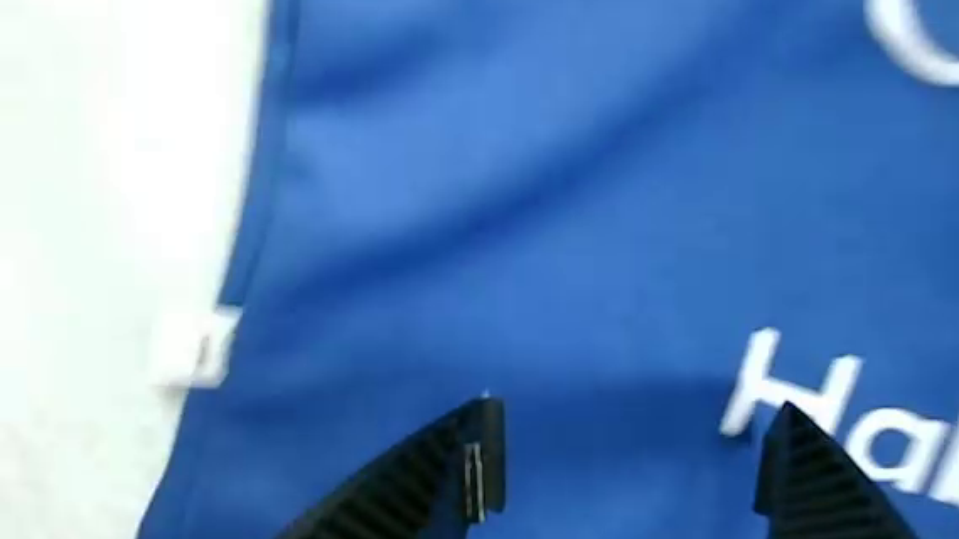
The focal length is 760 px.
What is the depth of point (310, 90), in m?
0.136
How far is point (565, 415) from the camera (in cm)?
14.4
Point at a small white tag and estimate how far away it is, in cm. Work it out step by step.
Position in the image: (192, 339)
Endpoints: (152, 347), (230, 347)
Apparent size = 230 − 152 = 78 px
Real size ≈ 1.4 cm
Depth = focal length × real size / apparent size = 760 × 1.4 / 78 = 13.6 cm
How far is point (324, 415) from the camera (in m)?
0.149
